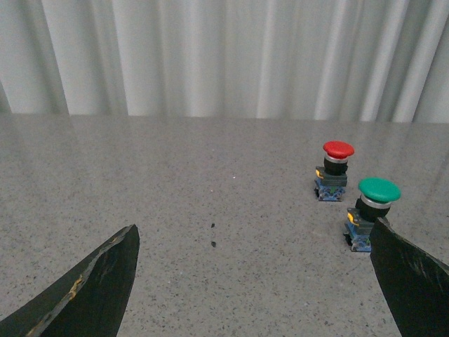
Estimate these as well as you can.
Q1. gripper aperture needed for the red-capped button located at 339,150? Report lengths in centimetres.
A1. 3.6 centimetres

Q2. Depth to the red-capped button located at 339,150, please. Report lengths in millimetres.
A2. 350 millimetres

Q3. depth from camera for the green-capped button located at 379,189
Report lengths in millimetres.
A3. 272 millimetres

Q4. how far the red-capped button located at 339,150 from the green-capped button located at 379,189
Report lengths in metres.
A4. 0.090 metres

